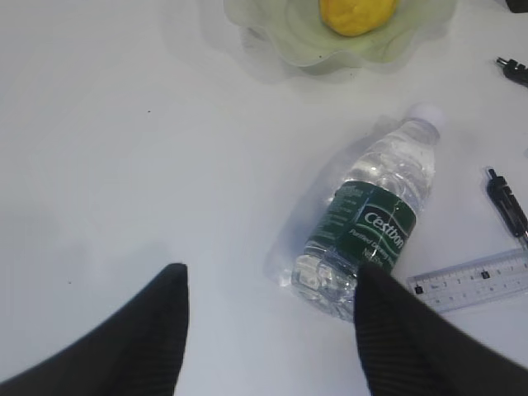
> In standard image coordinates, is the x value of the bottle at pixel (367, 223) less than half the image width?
no
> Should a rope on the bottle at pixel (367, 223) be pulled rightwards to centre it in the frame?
no
